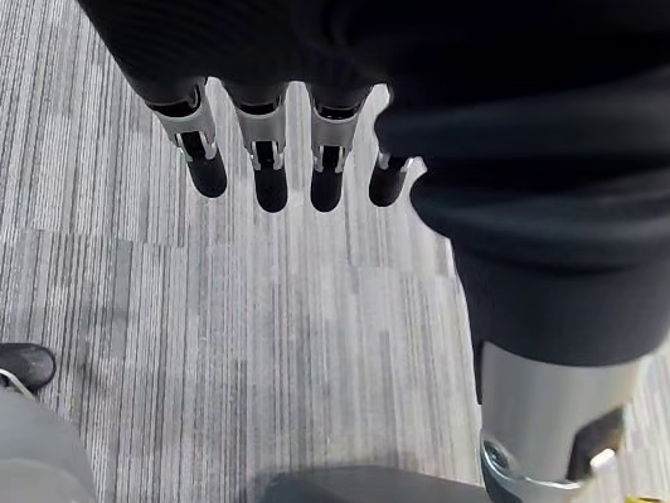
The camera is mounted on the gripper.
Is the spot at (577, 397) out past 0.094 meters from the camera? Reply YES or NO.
NO

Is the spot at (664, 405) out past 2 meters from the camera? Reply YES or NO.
NO

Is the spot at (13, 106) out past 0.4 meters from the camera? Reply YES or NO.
YES

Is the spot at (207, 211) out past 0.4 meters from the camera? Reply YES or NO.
YES

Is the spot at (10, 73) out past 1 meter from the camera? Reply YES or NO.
NO

